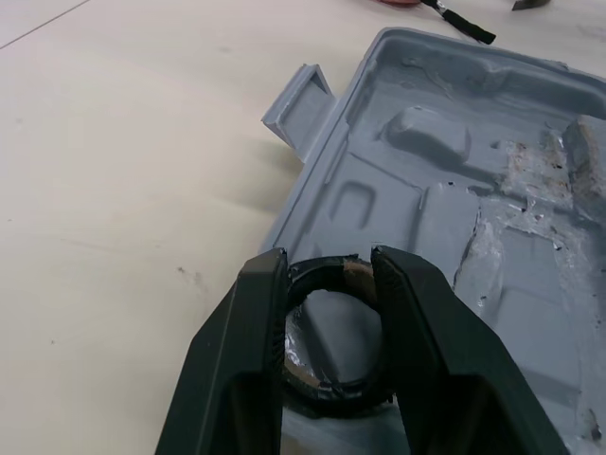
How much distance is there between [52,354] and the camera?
0.389 feet

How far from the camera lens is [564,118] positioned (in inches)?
7.53

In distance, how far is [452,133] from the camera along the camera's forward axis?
0.156 meters

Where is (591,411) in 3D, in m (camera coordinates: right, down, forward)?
(0.083, 0.053, 0.106)

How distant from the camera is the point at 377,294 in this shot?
3.84 inches

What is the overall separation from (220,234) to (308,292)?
0.056 metres

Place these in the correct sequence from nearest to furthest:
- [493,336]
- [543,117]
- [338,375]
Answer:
[493,336] < [338,375] < [543,117]

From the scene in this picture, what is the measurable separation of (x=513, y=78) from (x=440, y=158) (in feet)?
0.253

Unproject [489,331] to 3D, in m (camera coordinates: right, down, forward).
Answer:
(0.033, 0.018, 0.065)

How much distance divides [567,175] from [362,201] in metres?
0.094

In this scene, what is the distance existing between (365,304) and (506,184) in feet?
0.306

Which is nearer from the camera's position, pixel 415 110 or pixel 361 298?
pixel 361 298

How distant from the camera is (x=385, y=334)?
0.303ft

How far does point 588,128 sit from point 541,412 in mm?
162

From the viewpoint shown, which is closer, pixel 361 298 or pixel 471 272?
pixel 361 298

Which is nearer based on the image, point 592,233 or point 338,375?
point 338,375

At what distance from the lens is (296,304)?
108 mm

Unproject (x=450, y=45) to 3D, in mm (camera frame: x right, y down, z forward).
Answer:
(78, -97, 194)

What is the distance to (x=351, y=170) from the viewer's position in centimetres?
16.0

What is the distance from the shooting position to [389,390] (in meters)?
0.090

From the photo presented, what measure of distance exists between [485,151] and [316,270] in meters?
0.103

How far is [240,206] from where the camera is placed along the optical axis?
158mm

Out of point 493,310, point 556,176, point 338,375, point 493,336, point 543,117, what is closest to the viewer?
point 493,336
